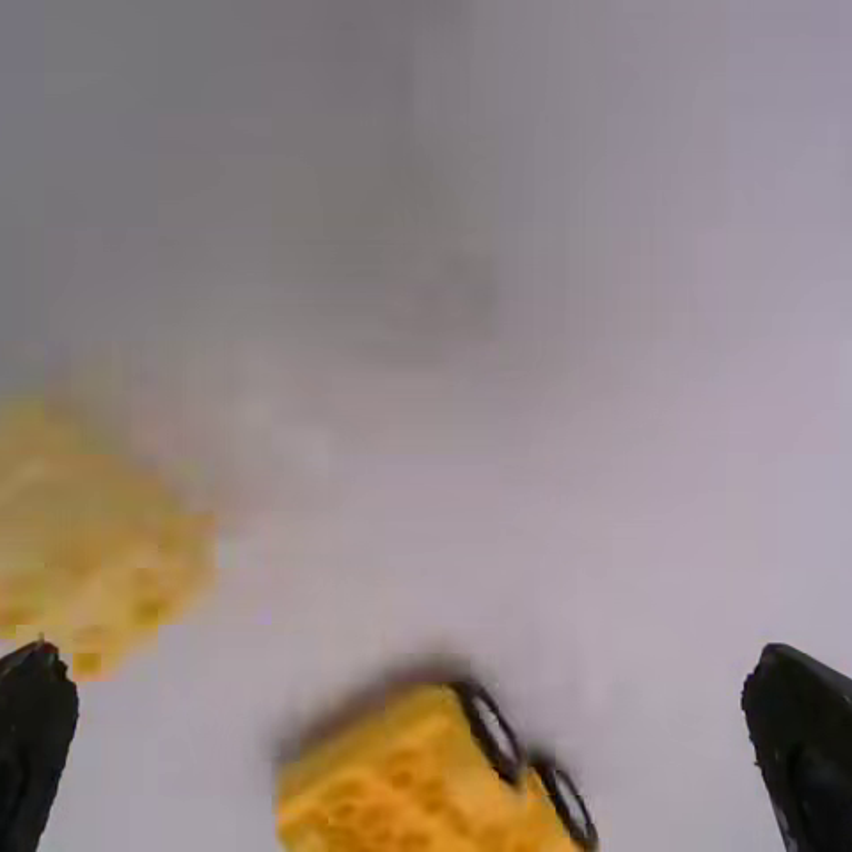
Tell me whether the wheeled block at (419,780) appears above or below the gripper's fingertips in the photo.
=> In the photo, the wheeled block at (419,780) is below the gripper's fingertips.
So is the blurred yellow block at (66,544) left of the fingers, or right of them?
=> Left, judging by the image.
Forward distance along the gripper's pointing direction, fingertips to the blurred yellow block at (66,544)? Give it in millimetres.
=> The blurred yellow block at (66,544): 31 mm.
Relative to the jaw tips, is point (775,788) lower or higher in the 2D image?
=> Point (775,788) is lower in the 2D image.
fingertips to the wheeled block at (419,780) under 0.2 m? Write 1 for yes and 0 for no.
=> 1
